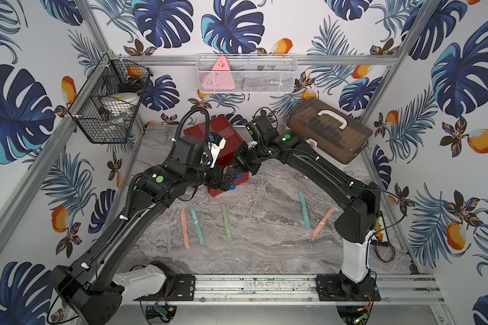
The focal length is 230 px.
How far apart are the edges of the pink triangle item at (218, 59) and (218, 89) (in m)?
0.12
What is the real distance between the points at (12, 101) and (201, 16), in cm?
62.7
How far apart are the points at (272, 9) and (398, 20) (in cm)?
47.7
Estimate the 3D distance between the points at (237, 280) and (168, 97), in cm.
87.3
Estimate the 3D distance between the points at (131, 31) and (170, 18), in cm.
16.7
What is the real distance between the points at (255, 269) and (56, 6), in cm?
105.9
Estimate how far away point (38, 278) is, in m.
0.62
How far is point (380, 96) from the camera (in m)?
1.07
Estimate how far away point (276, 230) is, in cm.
88.8
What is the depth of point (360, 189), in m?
0.50
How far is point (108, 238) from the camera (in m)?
0.41
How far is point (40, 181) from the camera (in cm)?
58.8
